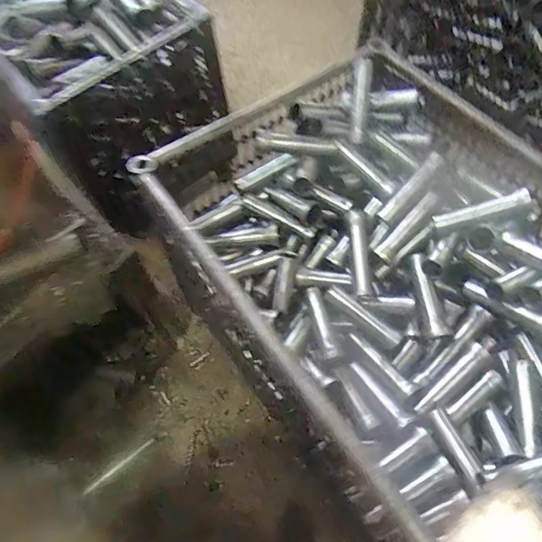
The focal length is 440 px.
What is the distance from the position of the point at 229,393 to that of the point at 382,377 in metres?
0.54

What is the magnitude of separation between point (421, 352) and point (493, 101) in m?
1.06

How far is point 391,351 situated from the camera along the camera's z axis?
37.46 inches

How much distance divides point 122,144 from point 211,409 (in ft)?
2.58

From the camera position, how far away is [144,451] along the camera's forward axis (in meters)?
1.25

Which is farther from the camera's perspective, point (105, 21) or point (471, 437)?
point (105, 21)

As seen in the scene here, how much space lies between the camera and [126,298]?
1.10 m

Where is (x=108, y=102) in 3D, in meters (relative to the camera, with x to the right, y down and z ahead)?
(-0.402, -0.418, 1.093)

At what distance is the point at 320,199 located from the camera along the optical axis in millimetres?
1040

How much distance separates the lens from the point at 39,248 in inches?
33.32

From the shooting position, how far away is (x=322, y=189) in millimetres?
1032

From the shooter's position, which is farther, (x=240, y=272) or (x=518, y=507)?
(x=240, y=272)

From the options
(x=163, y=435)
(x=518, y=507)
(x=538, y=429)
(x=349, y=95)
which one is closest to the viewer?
(x=518, y=507)

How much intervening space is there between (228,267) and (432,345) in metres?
0.48

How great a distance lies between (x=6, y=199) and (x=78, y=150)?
0.41 m

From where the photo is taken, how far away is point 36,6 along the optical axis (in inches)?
43.51

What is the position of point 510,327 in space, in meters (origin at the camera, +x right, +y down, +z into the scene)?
(0.478, 0.112, 0.879)

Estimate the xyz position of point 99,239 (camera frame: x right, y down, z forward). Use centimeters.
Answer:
(-34.7, -6.4, 89.5)

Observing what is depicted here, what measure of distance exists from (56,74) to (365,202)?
0.83m

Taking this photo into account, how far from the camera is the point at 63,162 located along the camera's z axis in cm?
113.2

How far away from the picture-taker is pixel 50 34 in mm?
1056

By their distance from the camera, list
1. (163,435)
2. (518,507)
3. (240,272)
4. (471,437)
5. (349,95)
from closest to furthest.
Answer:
(518,507), (471,437), (240,272), (349,95), (163,435)

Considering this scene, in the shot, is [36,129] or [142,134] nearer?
[36,129]
